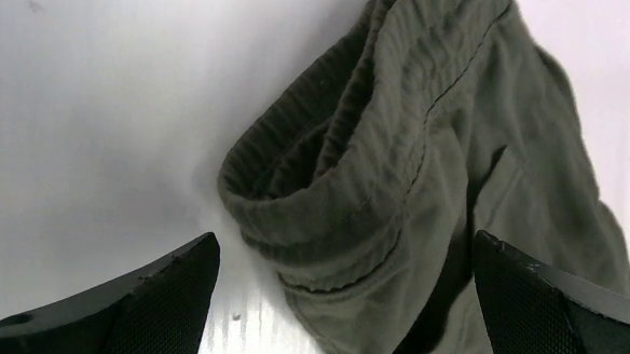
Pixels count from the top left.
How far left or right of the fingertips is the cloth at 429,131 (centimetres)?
right: 3.9 cm

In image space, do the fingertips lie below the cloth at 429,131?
yes

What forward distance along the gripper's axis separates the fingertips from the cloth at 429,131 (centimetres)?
5.5 cm

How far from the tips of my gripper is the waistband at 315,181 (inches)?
1.3 in

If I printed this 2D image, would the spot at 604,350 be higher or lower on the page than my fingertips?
lower

